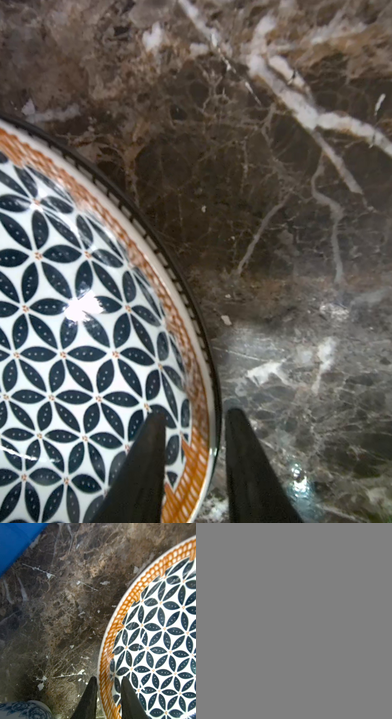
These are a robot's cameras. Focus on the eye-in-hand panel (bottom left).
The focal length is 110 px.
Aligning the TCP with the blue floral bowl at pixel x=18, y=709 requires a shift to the left.
